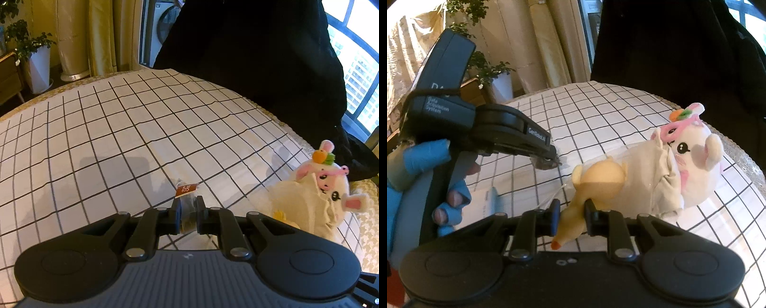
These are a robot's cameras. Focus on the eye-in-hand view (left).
Prompt: Is the checked tablecloth at (x=118, y=132) or the surface at (x=298, y=74) the nearer one?
Response: checked tablecloth at (x=118, y=132)

Prompt: Along the viewing direction, how far away is the surface at (x=72, y=27)? Use mm. A rough figure will do. Leave out the unit.
Response: 846

Prompt: I need to know which is nearer the camera, the surface at (x=65, y=49) or the surface at (x=141, y=184).
Response: surface at (x=141, y=184)

